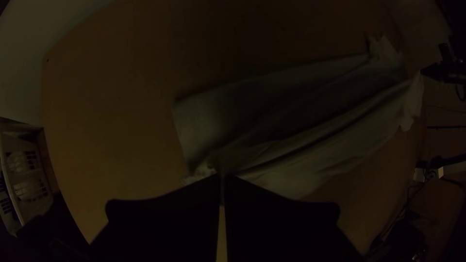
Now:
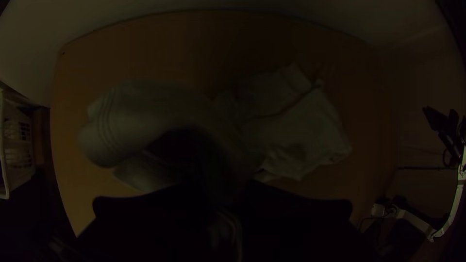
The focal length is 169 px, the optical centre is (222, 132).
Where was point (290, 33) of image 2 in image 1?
out of view
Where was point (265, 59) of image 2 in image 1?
[307, 17]
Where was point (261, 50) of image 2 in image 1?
[299, 8]
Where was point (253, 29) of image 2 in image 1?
out of view
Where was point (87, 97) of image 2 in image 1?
[86, 99]
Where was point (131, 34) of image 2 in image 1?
[132, 8]
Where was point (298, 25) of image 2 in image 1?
out of view
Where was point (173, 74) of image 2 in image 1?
[203, 43]
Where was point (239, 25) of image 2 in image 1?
out of view
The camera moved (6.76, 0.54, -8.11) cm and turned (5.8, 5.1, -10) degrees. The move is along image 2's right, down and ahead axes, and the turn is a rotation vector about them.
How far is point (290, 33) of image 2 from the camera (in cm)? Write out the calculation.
Match in image 1: out of view, so can't triangulate
Depth by eye ≈ 35.3 cm
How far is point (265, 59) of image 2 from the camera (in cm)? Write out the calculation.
Match in image 1: (307, 17)
Lens distortion: too large to triangulate
Depth by eye ≈ 32.8 cm
